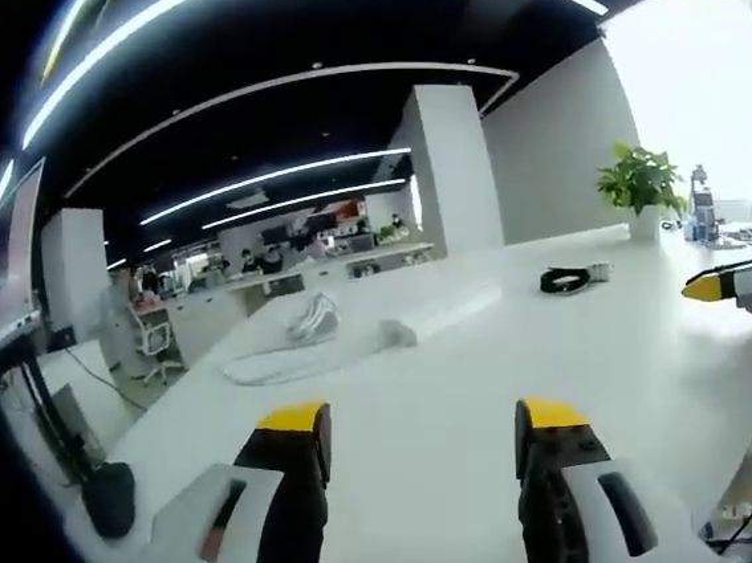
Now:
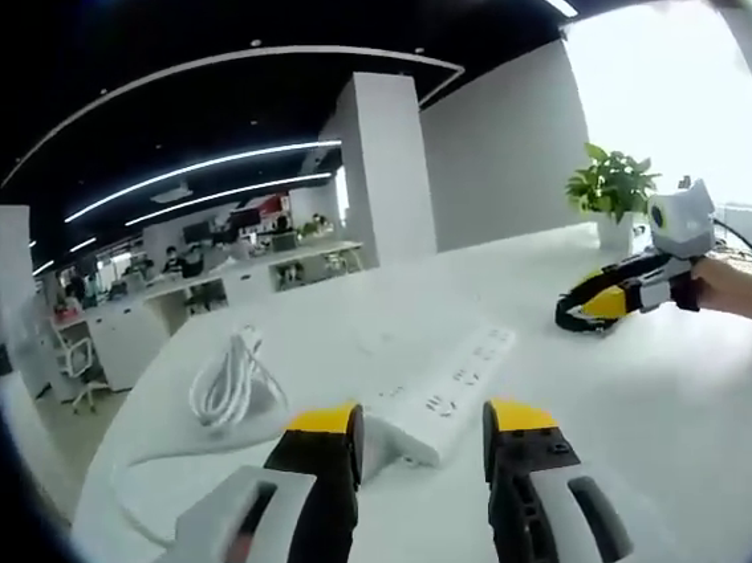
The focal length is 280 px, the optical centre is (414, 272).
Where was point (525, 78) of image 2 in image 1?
[573, 80]
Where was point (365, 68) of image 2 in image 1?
[424, 80]
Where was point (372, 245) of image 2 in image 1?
[442, 246]
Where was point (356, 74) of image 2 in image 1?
[416, 87]
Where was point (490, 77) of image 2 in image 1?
[541, 81]
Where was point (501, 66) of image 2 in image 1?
[551, 70]
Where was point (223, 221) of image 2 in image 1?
[300, 225]
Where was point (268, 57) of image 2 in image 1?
[331, 77]
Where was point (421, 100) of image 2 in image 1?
[481, 107]
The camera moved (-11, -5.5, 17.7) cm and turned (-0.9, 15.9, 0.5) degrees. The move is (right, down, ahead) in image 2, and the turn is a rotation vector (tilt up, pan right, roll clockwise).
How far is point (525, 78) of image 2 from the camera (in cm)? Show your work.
Same point in image 1: (573, 80)
Lens distortion: too large to triangulate
Depth by eye ≈ 208.6 cm
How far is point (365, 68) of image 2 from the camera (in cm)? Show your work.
Same point in image 1: (424, 80)
Lens distortion: too large to triangulate
Depth by eye ≈ 245.1 cm
